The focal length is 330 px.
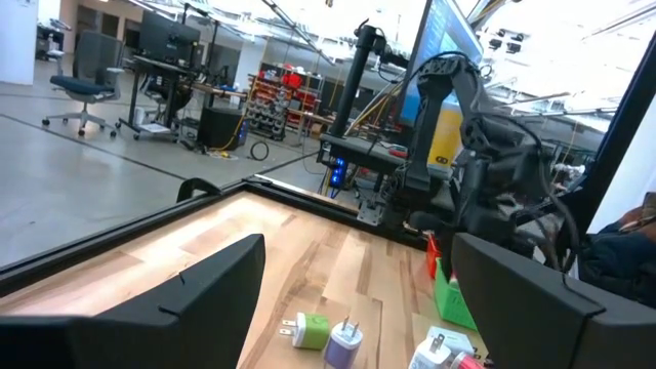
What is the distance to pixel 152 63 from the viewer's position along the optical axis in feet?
11.856

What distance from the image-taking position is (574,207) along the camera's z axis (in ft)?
2.260

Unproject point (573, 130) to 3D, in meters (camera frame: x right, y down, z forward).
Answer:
(2.839, -0.667, 3.845)

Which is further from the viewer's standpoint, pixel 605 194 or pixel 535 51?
pixel 535 51

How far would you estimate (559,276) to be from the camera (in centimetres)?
7.3

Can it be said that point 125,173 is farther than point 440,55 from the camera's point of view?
Yes

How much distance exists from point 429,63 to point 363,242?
1.333ft

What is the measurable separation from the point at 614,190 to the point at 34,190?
118.48 inches

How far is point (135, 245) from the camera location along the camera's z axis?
447 mm

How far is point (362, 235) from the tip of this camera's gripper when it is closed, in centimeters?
63.9

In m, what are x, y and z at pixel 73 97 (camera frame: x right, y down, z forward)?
(-2.700, -0.941, 3.440)

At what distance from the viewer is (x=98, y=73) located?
3512 mm

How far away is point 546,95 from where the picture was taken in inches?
166.95

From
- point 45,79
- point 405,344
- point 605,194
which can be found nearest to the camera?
point 405,344

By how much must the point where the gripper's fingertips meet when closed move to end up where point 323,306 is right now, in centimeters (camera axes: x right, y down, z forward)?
(-2.0, 13.8, 32.7)

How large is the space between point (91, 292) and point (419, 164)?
60.2 centimetres

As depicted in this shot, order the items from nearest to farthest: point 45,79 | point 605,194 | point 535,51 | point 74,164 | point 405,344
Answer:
point 405,344 → point 605,194 → point 74,164 → point 535,51 → point 45,79

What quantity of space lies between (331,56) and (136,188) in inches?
118.03

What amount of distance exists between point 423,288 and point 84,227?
215.0 cm

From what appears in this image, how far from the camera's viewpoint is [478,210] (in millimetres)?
471

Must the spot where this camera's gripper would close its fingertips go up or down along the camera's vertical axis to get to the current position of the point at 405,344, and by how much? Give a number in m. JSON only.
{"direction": "down", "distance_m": 0.175}

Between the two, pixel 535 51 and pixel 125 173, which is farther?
pixel 535 51

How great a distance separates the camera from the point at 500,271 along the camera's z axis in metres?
0.081

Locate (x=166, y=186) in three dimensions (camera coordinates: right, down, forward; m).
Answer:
(-1.454, -0.014, 2.924)

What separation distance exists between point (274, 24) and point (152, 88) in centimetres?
182.3

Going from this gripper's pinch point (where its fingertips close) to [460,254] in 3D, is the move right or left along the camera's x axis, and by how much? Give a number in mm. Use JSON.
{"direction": "right", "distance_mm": 29}

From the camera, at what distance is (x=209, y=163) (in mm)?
3930
